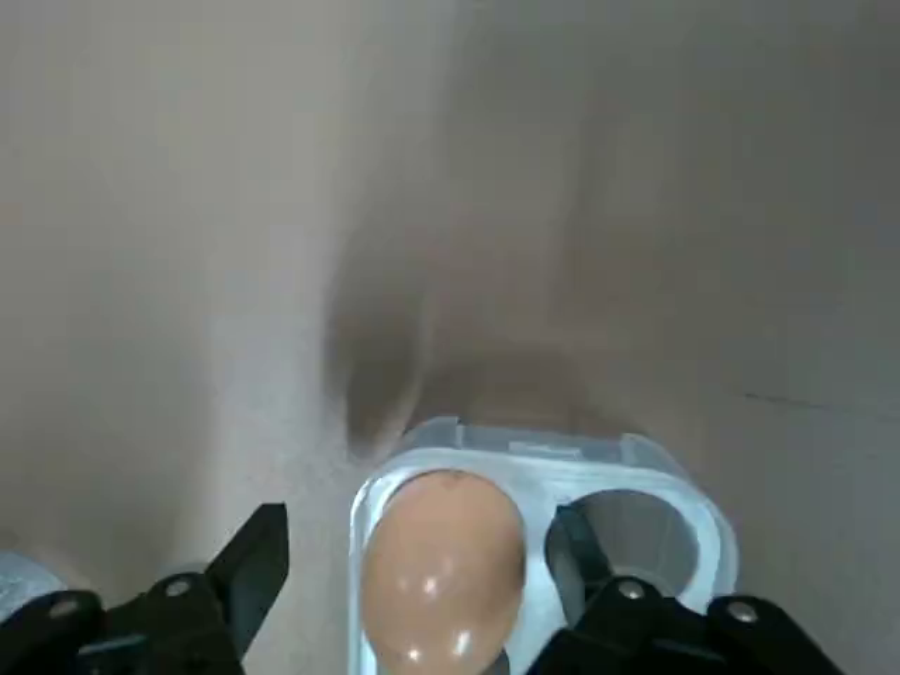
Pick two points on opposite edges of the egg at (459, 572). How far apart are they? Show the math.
True size ≈ 3.9 cm
Endpoints: (363, 572), (525, 572)
Size in pixels = 525 − 363 = 162 px
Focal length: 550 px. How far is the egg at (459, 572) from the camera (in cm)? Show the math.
Depth = focal length × true size ÷ size in pixels = 550 × 3.9 ÷ 162 = 13.2 cm
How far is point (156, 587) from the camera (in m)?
0.100
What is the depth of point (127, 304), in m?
0.183
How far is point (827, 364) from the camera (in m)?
0.161
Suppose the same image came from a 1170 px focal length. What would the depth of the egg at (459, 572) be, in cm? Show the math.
Depth = focal length × true size ÷ size in pixels = 1170 × 3.9 ÷ 162 = 28.2 cm
